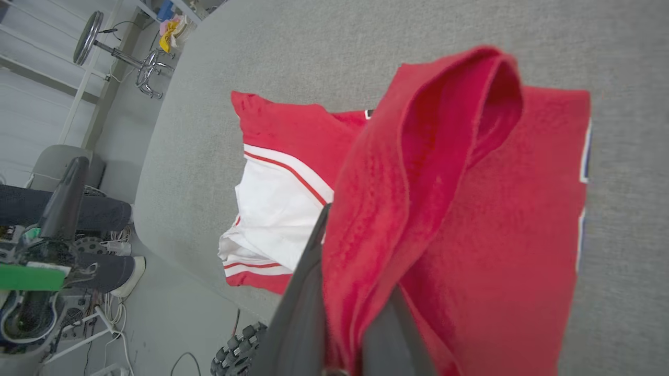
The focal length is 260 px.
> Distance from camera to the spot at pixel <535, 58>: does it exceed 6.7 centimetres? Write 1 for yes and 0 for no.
1
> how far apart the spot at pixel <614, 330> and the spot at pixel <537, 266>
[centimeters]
4.7
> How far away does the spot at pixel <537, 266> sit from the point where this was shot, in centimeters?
12.8
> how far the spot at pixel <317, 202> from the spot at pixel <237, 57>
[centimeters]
29.4
